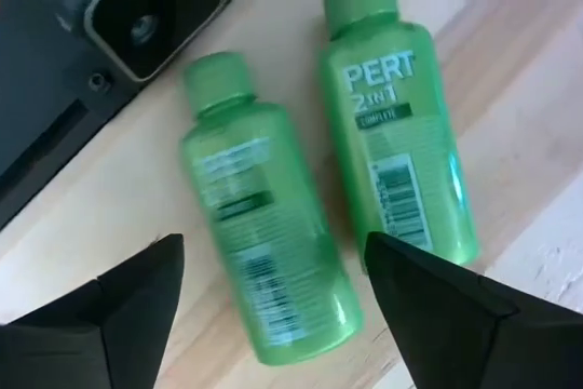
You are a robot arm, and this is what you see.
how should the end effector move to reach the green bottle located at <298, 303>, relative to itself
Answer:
0.4 cm right; 1.1 cm down; 1.0 cm back.
